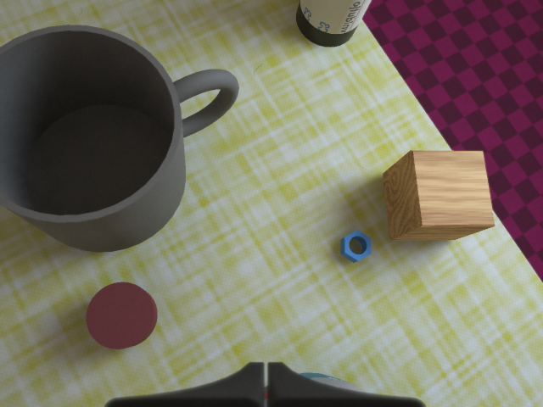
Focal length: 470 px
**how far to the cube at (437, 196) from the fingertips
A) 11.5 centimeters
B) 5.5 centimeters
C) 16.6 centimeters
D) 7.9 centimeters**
C

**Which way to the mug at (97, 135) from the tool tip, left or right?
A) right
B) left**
B

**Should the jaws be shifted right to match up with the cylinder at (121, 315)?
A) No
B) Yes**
A

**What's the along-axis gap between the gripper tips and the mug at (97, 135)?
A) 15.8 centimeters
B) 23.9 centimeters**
A

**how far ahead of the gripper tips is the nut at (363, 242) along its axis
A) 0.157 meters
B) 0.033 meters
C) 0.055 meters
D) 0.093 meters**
A

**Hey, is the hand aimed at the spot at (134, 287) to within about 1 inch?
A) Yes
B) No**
B

